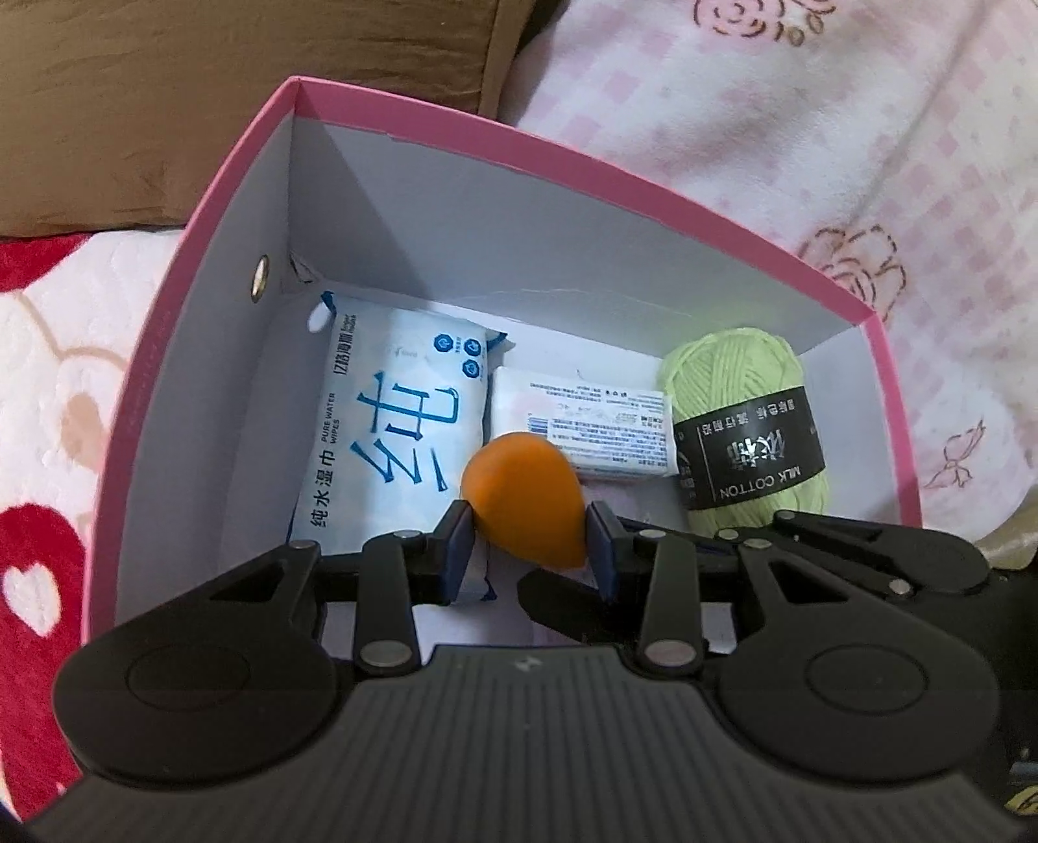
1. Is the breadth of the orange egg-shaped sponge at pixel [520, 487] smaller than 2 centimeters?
No.
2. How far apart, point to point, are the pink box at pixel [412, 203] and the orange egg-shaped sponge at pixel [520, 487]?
11 centimeters.
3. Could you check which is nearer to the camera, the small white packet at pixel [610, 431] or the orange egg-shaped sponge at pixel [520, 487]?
The orange egg-shaped sponge.
